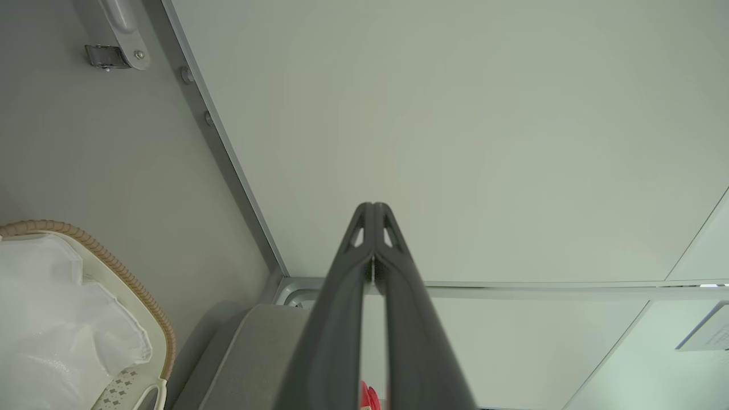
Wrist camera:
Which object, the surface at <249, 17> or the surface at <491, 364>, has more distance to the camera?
the surface at <491, 364>
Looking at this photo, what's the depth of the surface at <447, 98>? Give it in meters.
about 0.533 m
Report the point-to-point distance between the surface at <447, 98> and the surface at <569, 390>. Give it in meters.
about 1.344 m
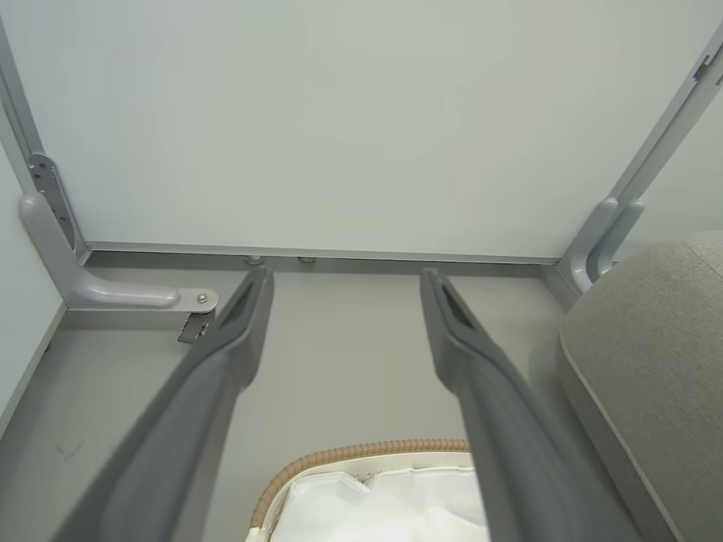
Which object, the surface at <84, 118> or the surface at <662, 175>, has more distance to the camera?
the surface at <662, 175>
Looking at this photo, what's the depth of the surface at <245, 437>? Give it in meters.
about 0.493 m
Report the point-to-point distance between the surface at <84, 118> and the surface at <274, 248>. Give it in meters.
about 0.337 m
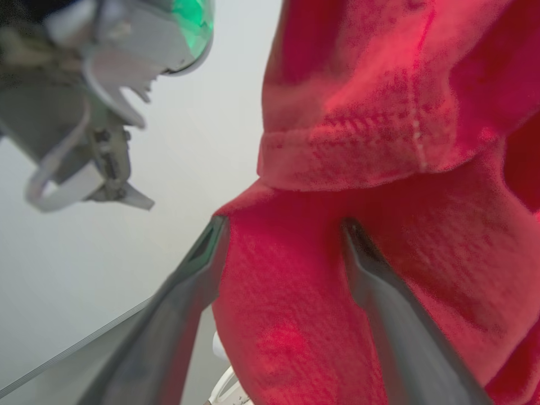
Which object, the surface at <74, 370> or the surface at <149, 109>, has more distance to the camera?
the surface at <74, 370>
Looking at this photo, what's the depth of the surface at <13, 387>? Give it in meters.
about 0.456 m
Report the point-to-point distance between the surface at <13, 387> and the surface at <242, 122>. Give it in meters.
about 0.636 m
